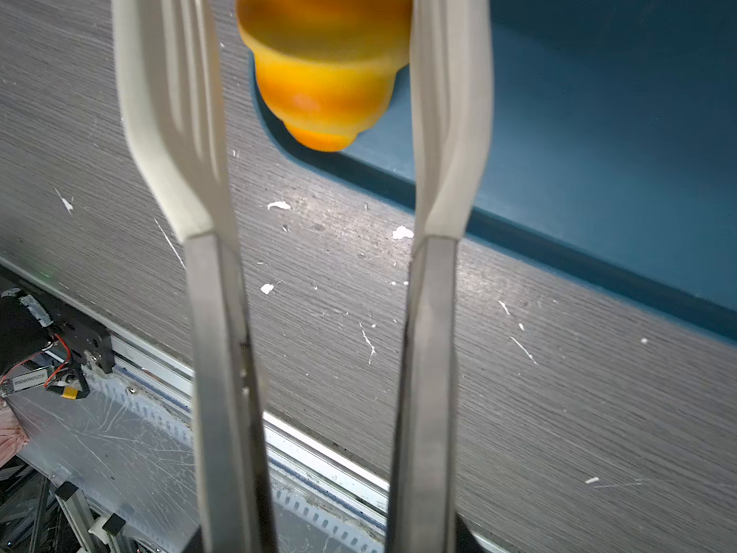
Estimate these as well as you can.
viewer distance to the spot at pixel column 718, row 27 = 126 mm.
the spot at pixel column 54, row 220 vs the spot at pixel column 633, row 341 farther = The spot at pixel column 54, row 220.
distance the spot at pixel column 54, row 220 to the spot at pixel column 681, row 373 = 443 mm.
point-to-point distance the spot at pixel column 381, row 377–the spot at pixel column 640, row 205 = 165 mm.
